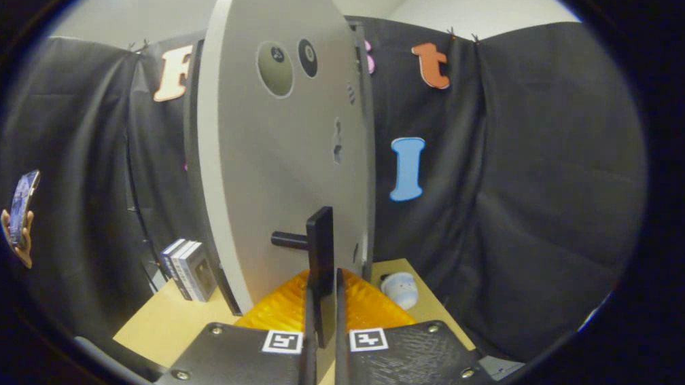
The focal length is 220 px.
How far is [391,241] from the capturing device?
3.030 feet

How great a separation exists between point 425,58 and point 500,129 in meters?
0.475

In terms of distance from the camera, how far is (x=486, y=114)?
0.822 meters

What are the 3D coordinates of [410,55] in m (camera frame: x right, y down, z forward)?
(0.292, -0.638, 0.718)

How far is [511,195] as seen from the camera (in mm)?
737

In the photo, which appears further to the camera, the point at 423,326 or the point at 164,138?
the point at 164,138

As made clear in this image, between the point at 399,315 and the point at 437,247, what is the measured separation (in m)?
1.021

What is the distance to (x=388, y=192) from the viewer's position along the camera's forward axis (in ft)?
2.818

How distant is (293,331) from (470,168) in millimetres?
1049

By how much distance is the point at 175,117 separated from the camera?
0.599 metres

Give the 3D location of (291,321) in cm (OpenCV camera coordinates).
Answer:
(-2.2, 6.6, 8.2)

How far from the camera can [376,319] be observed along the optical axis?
0.085m

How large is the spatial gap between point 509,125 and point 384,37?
2.150 feet

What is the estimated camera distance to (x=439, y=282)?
105.8 cm

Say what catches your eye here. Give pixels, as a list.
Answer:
- table (173, 326)

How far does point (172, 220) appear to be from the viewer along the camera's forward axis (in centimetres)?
69.5

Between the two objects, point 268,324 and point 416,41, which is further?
point 416,41
